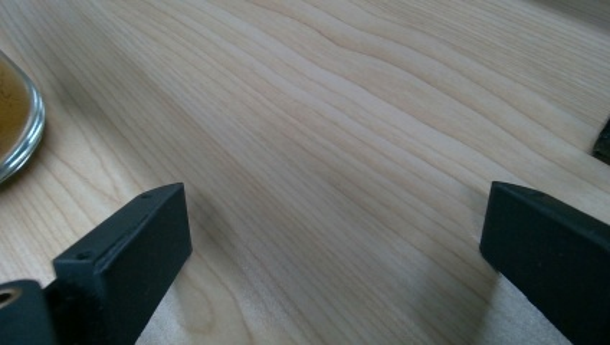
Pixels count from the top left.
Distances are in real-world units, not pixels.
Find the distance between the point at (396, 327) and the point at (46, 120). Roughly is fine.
~149mm
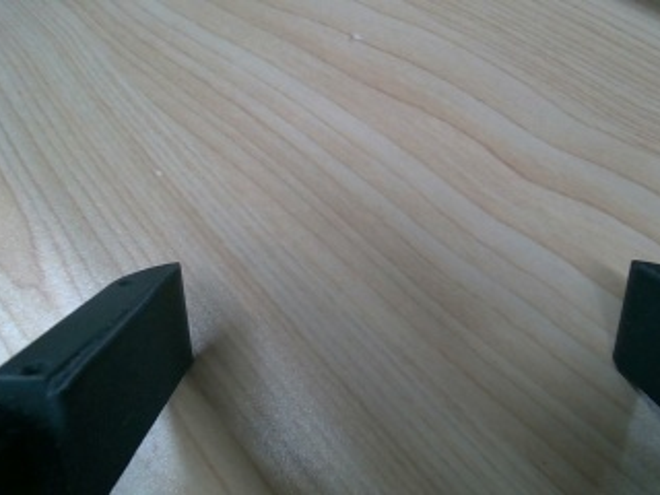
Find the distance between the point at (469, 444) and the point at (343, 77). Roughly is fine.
~110mm
